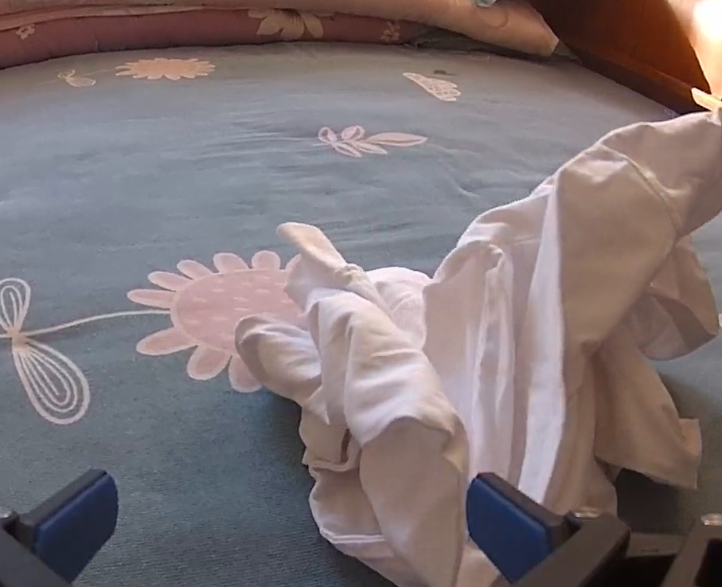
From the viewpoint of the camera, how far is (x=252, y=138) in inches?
22.80

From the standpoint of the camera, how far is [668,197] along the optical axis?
0.715ft

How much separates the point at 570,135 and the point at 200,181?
0.491m

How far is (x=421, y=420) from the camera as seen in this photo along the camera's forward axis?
7.28 inches

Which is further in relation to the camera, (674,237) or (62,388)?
(62,388)

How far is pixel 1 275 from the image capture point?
1.137 ft

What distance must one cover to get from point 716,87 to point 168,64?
0.940 metres

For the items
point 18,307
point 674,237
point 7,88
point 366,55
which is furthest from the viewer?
point 366,55

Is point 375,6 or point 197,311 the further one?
point 375,6

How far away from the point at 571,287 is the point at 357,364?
0.084 meters

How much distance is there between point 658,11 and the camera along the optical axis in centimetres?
98.9

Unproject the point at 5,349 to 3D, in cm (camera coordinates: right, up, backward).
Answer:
(-20.0, -2.9, -29.2)

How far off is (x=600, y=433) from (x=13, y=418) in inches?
10.78

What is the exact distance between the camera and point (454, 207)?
19.57 inches

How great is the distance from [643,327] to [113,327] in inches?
11.10

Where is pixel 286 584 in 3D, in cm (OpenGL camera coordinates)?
(-2.7, -11.5, -21.3)

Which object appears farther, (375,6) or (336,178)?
(375,6)

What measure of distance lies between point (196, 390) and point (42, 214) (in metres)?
0.239

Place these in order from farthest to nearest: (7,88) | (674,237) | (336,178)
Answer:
(7,88) → (336,178) → (674,237)

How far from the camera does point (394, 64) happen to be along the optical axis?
918mm

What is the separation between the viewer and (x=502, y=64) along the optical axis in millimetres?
1053

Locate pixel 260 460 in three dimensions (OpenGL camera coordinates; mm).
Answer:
(-45, -76, -260)

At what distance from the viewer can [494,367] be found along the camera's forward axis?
0.214 metres
